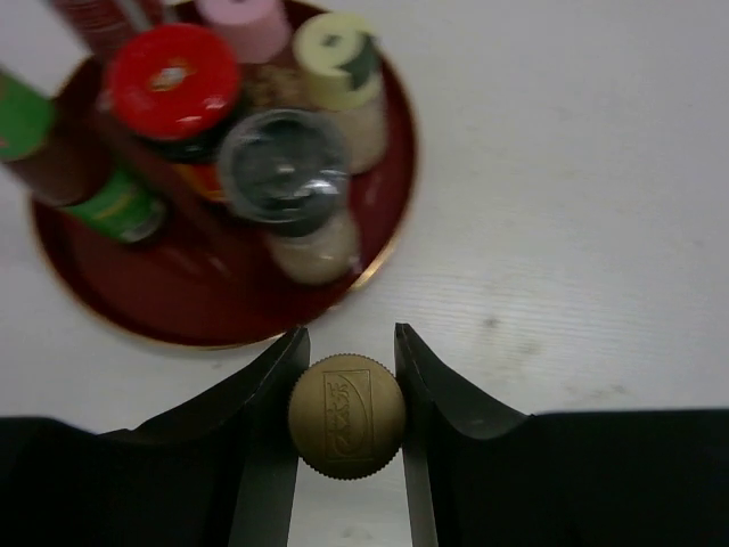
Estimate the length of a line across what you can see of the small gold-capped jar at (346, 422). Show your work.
Real size ≈ 2.6 cm
Edge pixels: (346, 354), (346, 479)
Apparent size = 479 - 354 = 125 px
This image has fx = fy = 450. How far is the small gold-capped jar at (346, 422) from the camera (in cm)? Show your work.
Distance from the camera = focal length × real size / apparent size = 450 × 2.6 / 125 = 9.4 cm
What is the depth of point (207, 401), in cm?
8.5
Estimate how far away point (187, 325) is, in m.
0.325
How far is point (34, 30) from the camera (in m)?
0.407
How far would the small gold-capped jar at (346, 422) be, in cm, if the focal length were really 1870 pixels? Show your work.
Distance from the camera = focal length × real size / apparent size = 1870 × 2.6 / 125 = 38.9 cm
